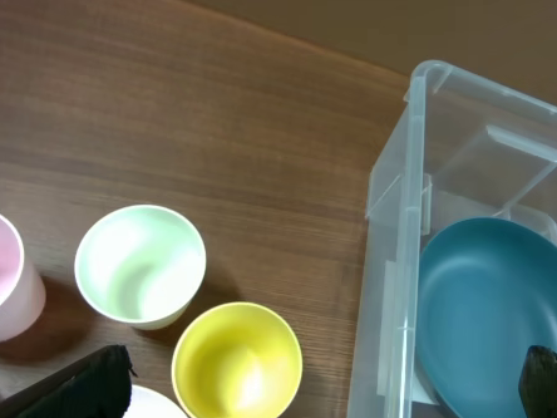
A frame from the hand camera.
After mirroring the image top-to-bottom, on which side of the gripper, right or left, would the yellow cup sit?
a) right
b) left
b) left

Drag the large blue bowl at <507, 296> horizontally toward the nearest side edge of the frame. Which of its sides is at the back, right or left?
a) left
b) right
a) left

